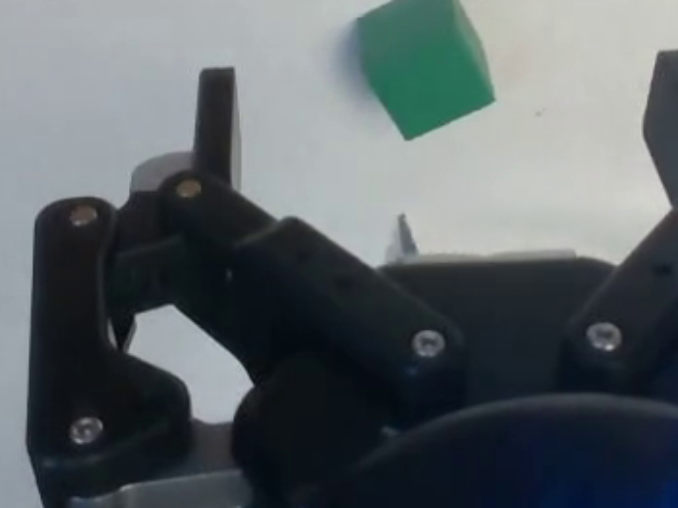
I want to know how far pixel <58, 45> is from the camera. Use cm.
Approx. 60.2 cm
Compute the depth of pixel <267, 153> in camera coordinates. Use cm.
Approx. 65.8 cm
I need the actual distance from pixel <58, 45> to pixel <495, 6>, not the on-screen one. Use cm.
Approx. 22.5 cm
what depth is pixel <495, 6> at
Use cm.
Approx. 60.2 cm
